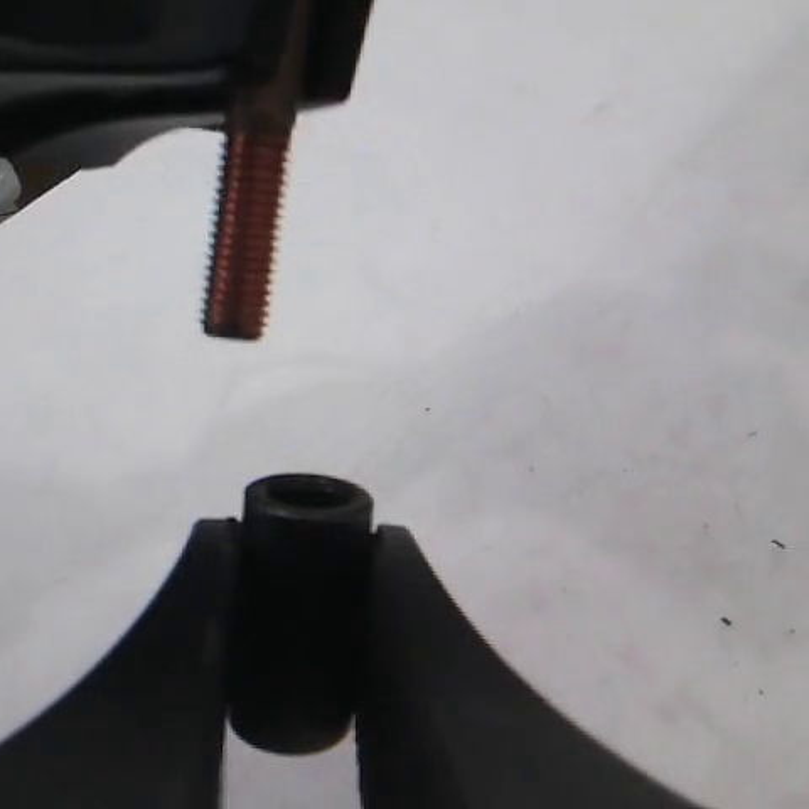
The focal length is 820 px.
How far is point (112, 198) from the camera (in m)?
0.576
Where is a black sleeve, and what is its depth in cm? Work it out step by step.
Position in the image: (297, 641)
Edge pixels: (292, 754), (306, 473)
Size in pixels = √((306 − 292)² + (754 − 473)²) = 281 px
Real size ≈ 3.7 cm
Distance = focal length × real size / size in pixels = 820 × 3.7 / 281 = 10.8 cm
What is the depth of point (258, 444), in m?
0.360
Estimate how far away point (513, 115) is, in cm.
44.7
